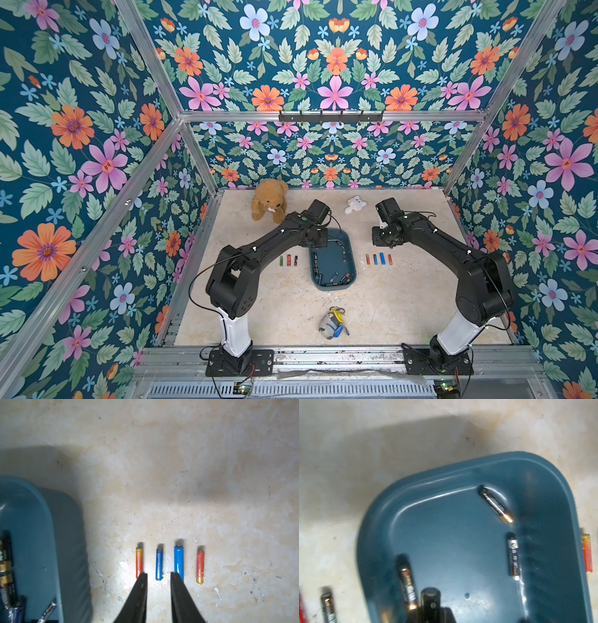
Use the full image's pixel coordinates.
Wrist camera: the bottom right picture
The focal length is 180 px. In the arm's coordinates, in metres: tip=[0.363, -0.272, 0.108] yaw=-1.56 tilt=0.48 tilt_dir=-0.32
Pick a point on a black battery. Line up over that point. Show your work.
Black battery: pixel (430, 599)
Where the gripper would land: (435, 616)
Error right in the picture ≈ -0.005 m
Error up in the picture ≈ 0.014 m
Picture right, in the arm's axes = (cos(yaw), sin(yaw)) = (cos(-1.56), sin(-1.56)) = (0.011, -1.000)
Picture up, in the arm's axes = (-sin(yaw), cos(yaw)) = (1.000, 0.011)
Move = error right × picture right + error up × picture up = -0.005 × (0.011, -1.000) + 0.014 × (1.000, 0.011) = (0.014, 0.005) m
New position = tip + move = (0.363, -0.272) + (0.014, 0.005) = (0.377, -0.267) m
Distance to move = √(0.014² + 0.005²) = 0.015 m
Lined up to begin with (within 0.02 m)? 0.015 < 0.02, so yes
